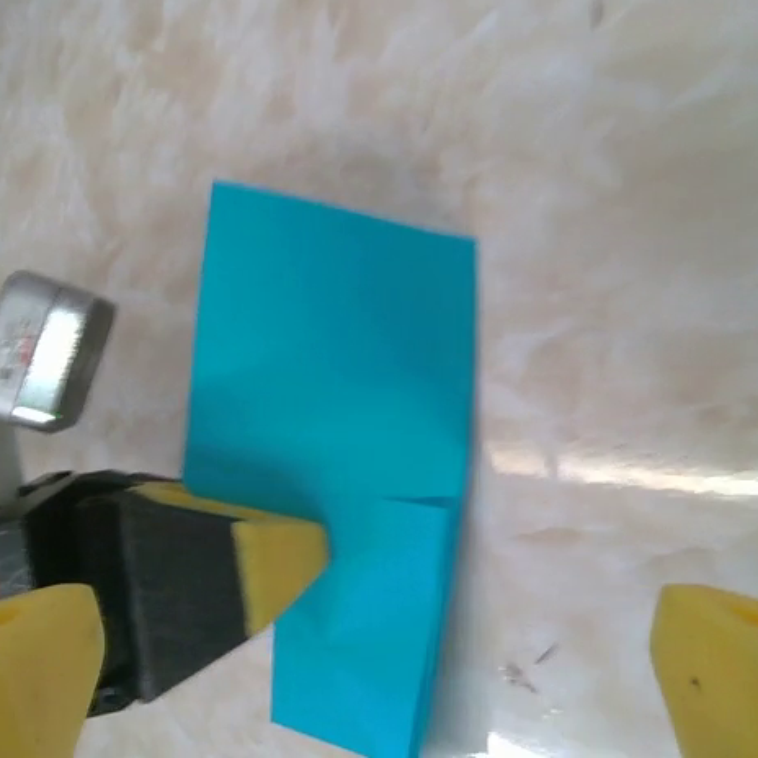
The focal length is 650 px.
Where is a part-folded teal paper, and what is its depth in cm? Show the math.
Pixel: (335, 353)
Edges: (186, 460), (465, 485)
Apparent size = sqrt((465 - 186)^2 + (485 - 460)^2) = 280 px
True size ≈ 9.5 cm
Depth = focal length * true size / apparent size = 650 * 9.5 / 280 = 22.1 cm
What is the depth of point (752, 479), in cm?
17.5
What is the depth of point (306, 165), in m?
0.290
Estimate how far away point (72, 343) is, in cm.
16.5
